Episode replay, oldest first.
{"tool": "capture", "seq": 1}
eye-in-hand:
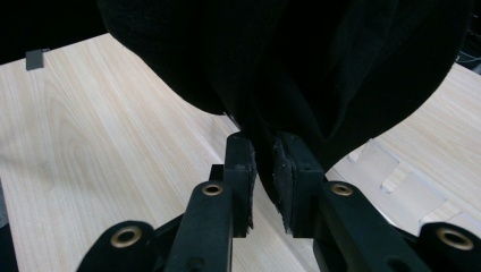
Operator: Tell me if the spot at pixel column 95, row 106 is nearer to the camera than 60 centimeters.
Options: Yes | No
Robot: Yes
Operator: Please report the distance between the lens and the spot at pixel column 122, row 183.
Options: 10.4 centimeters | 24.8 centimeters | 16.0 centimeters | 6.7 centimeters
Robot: 24.8 centimeters
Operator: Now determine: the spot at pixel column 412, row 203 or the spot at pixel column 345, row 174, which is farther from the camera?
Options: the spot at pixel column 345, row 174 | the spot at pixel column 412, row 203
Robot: the spot at pixel column 345, row 174
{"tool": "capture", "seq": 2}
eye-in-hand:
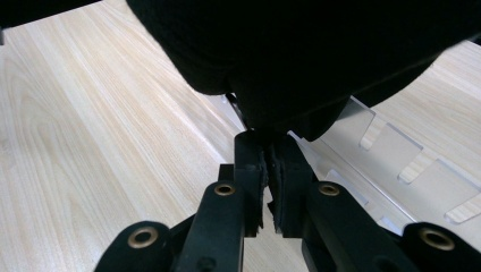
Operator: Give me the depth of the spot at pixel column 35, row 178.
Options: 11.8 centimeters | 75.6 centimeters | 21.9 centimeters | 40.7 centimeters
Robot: 21.9 centimeters
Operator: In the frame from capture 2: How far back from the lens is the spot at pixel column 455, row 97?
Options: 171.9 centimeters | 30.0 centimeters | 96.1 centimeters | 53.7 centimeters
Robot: 30.0 centimeters
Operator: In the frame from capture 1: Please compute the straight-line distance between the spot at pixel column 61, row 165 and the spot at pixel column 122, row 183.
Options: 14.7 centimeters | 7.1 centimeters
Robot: 7.1 centimeters
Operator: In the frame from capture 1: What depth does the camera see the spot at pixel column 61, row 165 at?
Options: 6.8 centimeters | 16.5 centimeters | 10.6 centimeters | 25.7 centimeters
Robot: 25.7 centimeters
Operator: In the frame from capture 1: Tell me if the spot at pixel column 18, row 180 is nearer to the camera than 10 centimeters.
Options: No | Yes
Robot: No
